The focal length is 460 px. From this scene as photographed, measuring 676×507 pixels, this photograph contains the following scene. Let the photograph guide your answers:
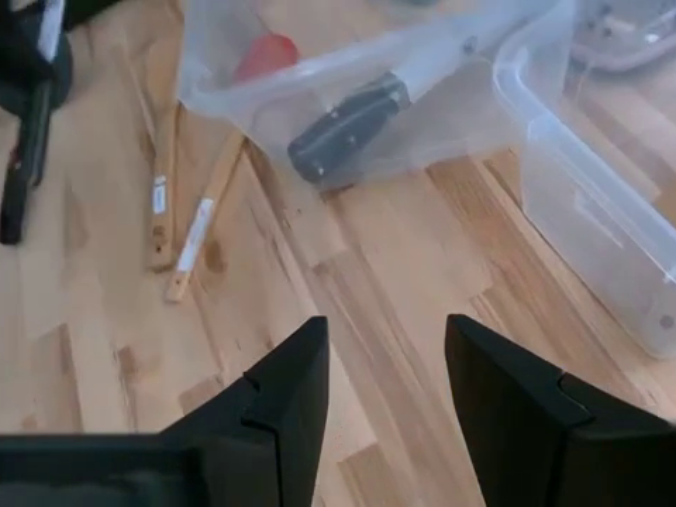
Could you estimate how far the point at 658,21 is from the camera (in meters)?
0.338

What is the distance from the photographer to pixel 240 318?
38.2 cm

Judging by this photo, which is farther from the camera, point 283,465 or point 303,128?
point 303,128

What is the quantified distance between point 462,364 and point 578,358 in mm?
255

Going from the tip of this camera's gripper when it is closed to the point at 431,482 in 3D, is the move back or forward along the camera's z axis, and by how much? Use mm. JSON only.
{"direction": "forward", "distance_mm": 187}

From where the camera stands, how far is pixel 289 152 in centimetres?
35.5

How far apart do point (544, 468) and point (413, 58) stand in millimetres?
243

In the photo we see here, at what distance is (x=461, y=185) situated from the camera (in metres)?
0.375

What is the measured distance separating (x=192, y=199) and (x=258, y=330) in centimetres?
15.9

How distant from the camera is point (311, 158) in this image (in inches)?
14.40

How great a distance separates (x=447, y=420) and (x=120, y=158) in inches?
16.78

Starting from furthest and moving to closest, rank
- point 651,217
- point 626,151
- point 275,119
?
point 626,151 > point 275,119 > point 651,217

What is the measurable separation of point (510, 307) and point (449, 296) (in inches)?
1.73

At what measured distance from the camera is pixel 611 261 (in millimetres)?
308

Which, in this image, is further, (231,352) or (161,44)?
(161,44)

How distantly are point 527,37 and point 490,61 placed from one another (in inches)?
1.70

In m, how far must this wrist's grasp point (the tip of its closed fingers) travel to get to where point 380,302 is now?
0.247

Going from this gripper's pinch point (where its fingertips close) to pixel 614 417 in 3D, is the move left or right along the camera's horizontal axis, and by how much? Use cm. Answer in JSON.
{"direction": "right", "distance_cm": 2.3}

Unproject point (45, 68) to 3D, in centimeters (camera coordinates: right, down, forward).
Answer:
(-25.6, -16.2, 40.0)

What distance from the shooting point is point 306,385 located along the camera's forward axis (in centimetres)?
7.4

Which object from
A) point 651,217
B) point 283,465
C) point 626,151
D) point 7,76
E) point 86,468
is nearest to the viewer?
point 86,468

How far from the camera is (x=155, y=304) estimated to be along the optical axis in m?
0.410

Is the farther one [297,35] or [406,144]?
[297,35]

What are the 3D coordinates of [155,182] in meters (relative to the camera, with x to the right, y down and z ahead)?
(-0.184, -0.072, 0.461)

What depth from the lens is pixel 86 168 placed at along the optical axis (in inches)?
19.99

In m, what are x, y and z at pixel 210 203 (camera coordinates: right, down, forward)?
(-0.121, -0.047, 0.433)

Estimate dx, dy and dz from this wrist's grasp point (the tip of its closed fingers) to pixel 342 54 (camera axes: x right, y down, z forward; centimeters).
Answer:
(-1.1, -12.9, 14.2)
